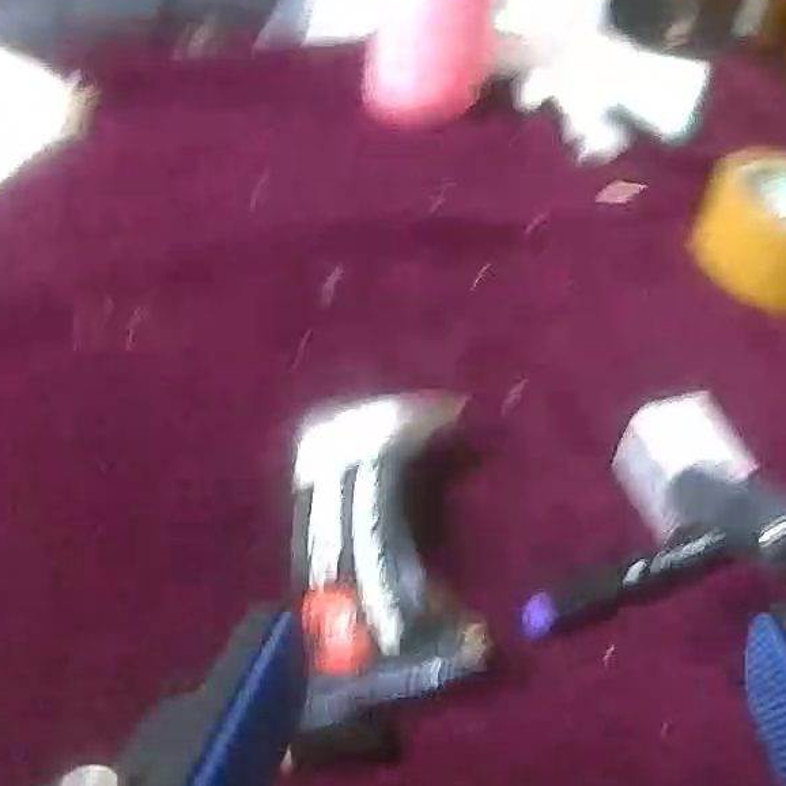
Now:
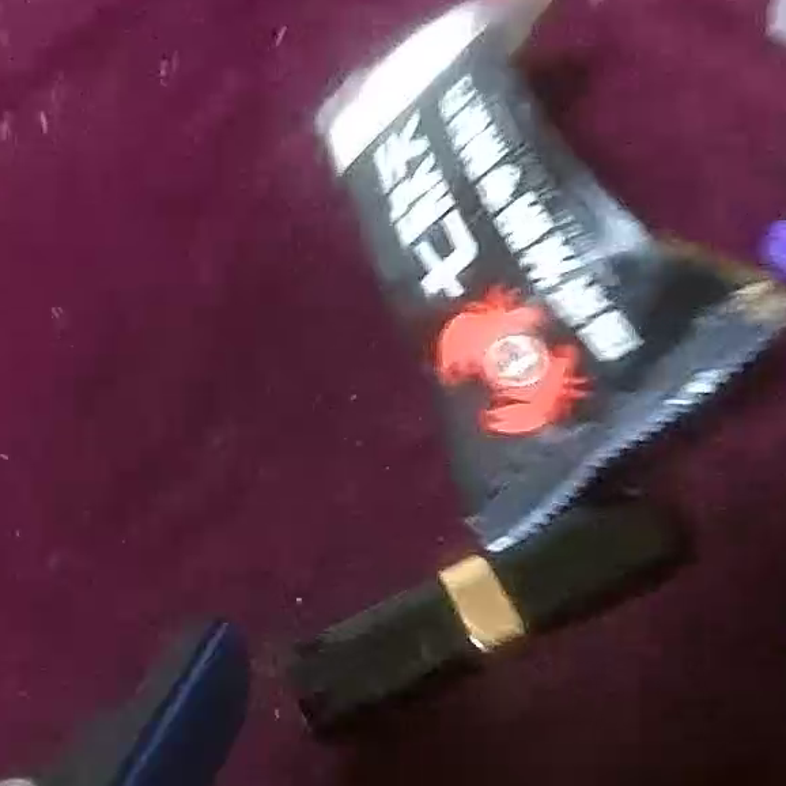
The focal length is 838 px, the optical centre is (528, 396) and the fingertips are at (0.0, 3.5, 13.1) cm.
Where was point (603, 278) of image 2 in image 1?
[394, 605]
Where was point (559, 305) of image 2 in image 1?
[368, 612]
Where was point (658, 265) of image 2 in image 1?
[420, 612]
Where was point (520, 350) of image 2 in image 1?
[342, 624]
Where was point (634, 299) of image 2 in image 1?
[404, 622]
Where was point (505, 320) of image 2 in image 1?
[342, 603]
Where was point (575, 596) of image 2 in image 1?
[330, 757]
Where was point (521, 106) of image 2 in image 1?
[390, 491]
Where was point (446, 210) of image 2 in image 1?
[335, 530]
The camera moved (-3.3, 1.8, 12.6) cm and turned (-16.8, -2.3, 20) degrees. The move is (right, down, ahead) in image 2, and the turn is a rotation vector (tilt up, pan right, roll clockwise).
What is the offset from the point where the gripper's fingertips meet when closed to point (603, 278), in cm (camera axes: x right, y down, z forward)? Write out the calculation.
Match in image 1: (394, 605)
Lens distortion: small
With the camera's turn undone = (394, 605) rotated by (16.8, 2.3, -20) degrees = (467, 385)
Disparity in x = 467 - 603 = -136 px
Pixels from centre = 467 - 528 = -61 px
Depth = (focal length * move right - pixels from centre * move ahead) / disparity = (838 * (-3.3) - (-61) * 12.6) / (-136) = (-2765.4 - (-768.6)) / (-136) = -1996.8 / (-136) = 14.7 cm
Right of the camera = (x - centre x) * depth / focal length = (603 - 528) * 14.7 / 838 = 1.3 cm
Down from the camera = (y - centre y) * depth / focal length = (278 - 396) * 14.7 / 838 = -2.1 cm
From the fingertips = (right, down, depth) - fingertips = (1.3, -2.1, 14.7) - (0.0, 3.5, 13.1) = (1.3, -5.6, 1.6) cm
Would the fingertips close on that exact spot? no
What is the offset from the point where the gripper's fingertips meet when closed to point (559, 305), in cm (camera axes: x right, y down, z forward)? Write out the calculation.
Match in image 1: (368, 612)
Lens distortion: small
With the camera's turn undone = (368, 612) rotated by (16.8, 2.3, -20) degrees = (446, 400)
Disparity in x = 446 - 559 = -113 px
Pixels from centre = 446 - 528 = -82 px
Depth = (focal length * move right - pixels from centre * move ahead) / disparity = (838 * (-3.3) - (-82) * 12.6) / (-113) = (-2765.4 - (-1033.2)) / (-113) = -1732.2 / (-113) = 15.3 cm
Right of the camera = (x - centre x) * depth / focal length = (559 - 528) * 15.3 / 838 = 0.6 cm
Down from the camera = (y - centre y) * depth / focal length = (305 - 396) * 15.3 / 838 = -1.7 cm
From the fingertips = (right, down, depth) - fingertips = (0.6, -1.7, 15.3) - (0.0, 3.5, 13.1) = (0.6, -5.2, 2.2) cm
Would the fingertips close on that exact spot? no
